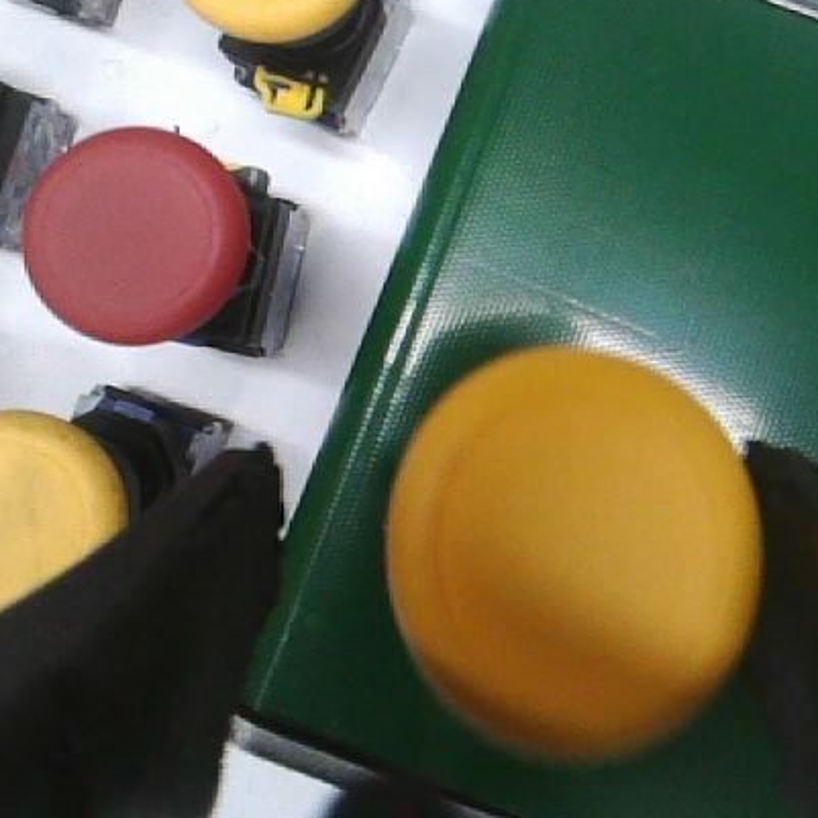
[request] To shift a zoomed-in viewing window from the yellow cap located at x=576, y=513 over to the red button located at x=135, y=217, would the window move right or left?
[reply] left
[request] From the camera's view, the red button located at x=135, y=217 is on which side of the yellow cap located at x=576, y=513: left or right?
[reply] left
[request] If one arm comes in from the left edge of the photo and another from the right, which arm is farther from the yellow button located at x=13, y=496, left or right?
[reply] right
